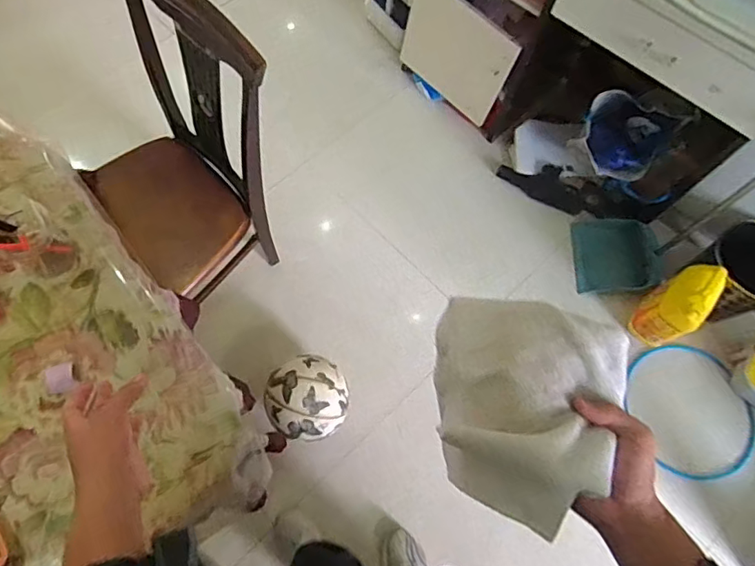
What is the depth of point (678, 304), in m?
1.309
